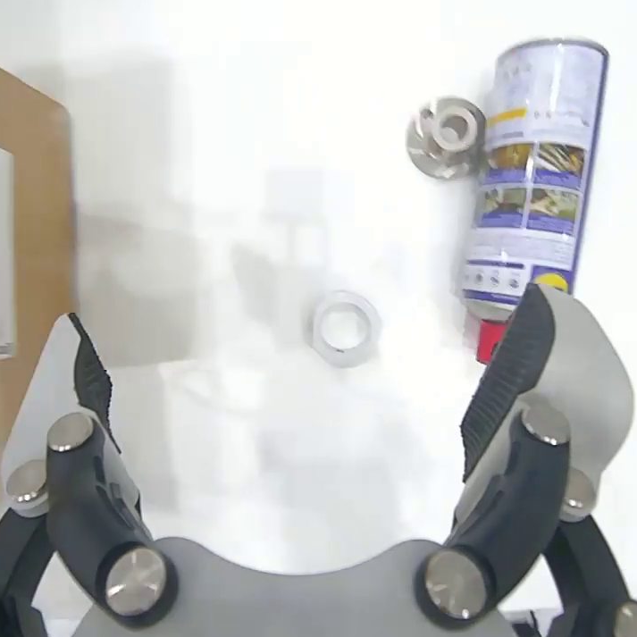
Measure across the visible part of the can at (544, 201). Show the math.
Physical span ≈ 6.1 cm
Opposite edges: (477, 192), (585, 207)
Span in pixels = √((585 − 477)² + (207 − 192)²) = 109 px
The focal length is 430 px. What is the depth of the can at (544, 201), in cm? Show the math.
Depth = focal length × physical span ÷ span in pixels = 430 × 6.1 ÷ 109 = 24.1 cm
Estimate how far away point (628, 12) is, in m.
0.286
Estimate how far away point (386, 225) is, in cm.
31.1
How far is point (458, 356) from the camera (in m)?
0.309
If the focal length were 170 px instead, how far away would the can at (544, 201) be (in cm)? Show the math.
Depth = focal length × physical span ÷ span in pixels = 170 × 6.1 ÷ 109 = 9.5 cm
